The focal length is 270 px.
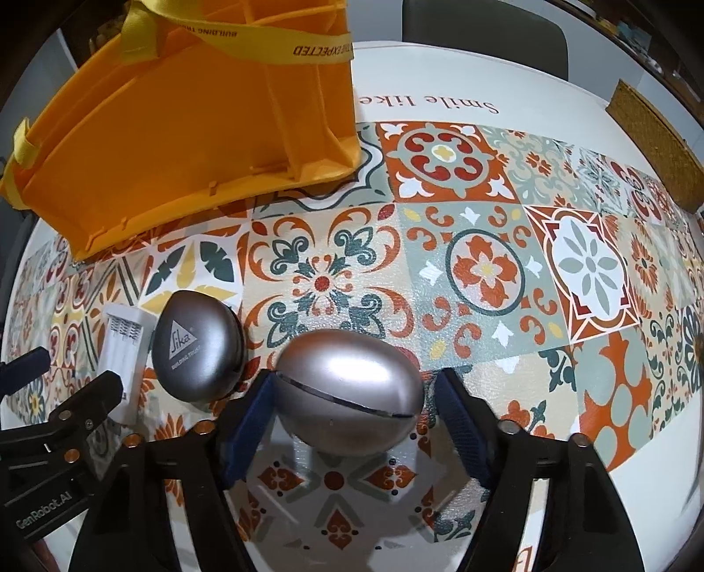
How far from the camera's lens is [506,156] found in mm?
176

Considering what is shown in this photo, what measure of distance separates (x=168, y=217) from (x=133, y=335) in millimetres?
85

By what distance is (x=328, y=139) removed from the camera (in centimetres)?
13.9

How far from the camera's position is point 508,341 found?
0.412ft

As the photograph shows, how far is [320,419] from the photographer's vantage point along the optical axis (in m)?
0.095

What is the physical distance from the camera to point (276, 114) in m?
0.104

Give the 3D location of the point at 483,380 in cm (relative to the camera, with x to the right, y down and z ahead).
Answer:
(6.3, 3.8, 12.0)

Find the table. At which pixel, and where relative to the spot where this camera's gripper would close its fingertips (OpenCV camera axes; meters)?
[440,101], offset (0.084, -0.239, 0.079)

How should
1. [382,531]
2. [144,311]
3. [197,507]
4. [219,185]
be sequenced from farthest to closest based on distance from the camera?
[219,185] > [144,311] > [382,531] > [197,507]

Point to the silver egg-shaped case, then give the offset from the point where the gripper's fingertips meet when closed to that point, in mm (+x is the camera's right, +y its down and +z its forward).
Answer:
[352,391], offset (-2, -5, -34)

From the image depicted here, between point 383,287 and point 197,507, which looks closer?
point 197,507

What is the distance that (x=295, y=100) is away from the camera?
0.349ft

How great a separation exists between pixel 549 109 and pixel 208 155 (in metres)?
0.391

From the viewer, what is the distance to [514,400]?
115 millimetres

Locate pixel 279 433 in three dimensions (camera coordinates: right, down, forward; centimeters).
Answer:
(-3.7, 6.3, 11.7)

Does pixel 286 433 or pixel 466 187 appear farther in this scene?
pixel 466 187

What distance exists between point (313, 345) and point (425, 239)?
0.292 ft

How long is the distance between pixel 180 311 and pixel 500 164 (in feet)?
0.776

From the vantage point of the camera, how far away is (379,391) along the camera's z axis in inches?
3.74
